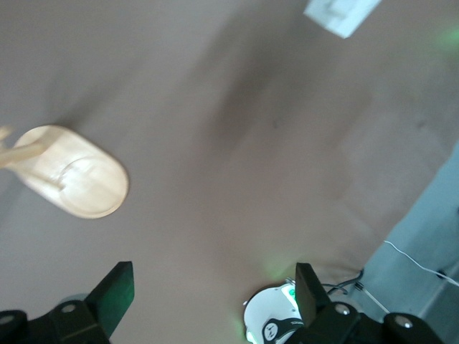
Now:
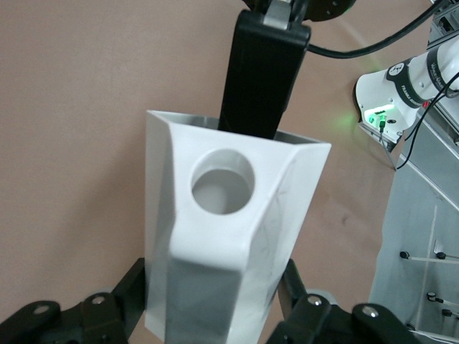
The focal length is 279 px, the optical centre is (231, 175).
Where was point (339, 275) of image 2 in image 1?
[399, 169]
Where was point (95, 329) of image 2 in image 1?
on the gripper
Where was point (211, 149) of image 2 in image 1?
out of view
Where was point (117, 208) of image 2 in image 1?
[248, 58]
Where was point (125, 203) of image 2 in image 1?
[254, 56]
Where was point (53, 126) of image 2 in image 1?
out of view
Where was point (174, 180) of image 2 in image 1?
out of view
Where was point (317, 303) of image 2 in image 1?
on the gripper
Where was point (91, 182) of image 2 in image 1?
[235, 33]
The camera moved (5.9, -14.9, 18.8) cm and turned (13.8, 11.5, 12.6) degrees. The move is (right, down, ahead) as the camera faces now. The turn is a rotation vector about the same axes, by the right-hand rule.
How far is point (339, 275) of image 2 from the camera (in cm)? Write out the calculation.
In image 1: (399, 169)
Lens distortion: small
With the camera's turn undone = (399, 169) rotated by (-13.8, -11.5, -12.6) degrees = (334, 206)
Shift in y = 206 - 275 = -69 px
Pixels from centre = 206 - 175 = 31 px
Depth = (focal length * move down - pixels from centre * move ahead) / shift = (279 * (-14.9) - 31 * 18.8) / (-69) = (-4157.1 - 582.8) / (-69) = -4739.9 / (-69) = 68.7 cm
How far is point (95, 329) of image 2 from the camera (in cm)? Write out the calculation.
In image 1: it moves with the camera, so can't triangulate
Depth by eye ~ 8.8 cm
